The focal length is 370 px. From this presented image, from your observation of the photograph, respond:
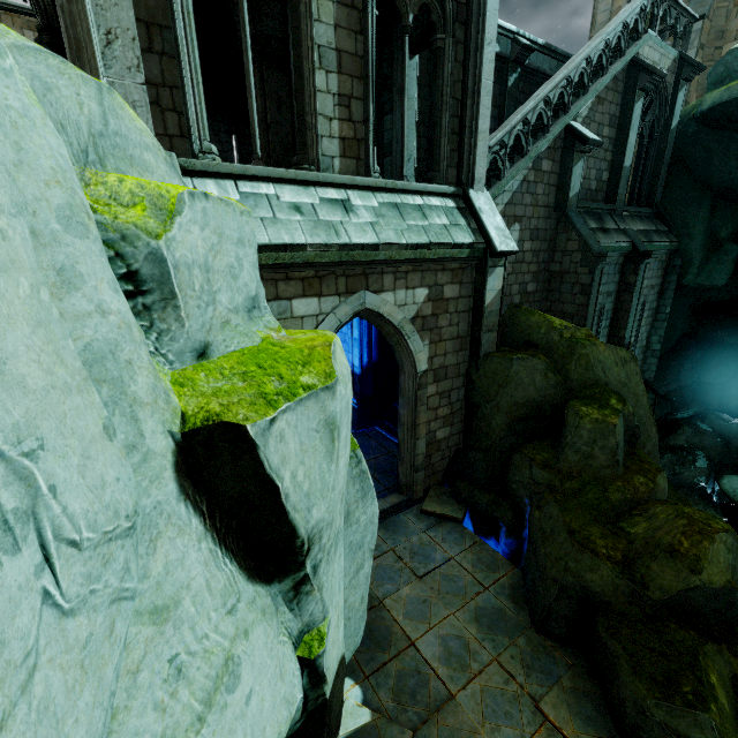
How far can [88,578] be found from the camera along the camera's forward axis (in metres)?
1.16

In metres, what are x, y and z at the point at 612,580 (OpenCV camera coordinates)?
(3.72, 3.22, 5.62)

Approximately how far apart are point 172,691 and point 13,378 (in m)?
1.45

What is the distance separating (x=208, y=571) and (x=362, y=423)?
11.3m

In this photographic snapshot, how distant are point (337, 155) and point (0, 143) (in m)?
6.62

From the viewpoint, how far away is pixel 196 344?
2.21 metres

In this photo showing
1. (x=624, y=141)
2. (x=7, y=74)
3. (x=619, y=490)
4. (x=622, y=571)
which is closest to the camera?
(x=7, y=74)

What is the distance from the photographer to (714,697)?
14.7 ft

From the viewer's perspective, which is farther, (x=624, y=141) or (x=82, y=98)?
(x=624, y=141)

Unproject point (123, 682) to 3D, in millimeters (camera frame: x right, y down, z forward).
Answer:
(-911, 1164, 1372)

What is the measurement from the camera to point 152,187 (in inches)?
80.8

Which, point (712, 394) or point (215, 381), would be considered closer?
point (215, 381)

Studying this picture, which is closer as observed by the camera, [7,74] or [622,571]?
[7,74]

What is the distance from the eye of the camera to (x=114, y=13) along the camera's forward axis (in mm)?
4621

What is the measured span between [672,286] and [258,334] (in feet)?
63.0

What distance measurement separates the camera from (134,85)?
4895 mm

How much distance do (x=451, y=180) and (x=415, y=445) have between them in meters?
6.32

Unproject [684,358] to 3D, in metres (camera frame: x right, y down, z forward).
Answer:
(17.57, -0.61, 20.56)

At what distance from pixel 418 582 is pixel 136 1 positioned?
1027 cm

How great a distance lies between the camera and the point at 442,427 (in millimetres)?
9547

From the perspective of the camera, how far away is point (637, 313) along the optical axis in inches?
598

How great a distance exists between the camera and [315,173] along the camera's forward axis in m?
6.59

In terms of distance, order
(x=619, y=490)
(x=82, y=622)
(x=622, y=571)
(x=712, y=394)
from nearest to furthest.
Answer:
(x=82, y=622)
(x=622, y=571)
(x=619, y=490)
(x=712, y=394)
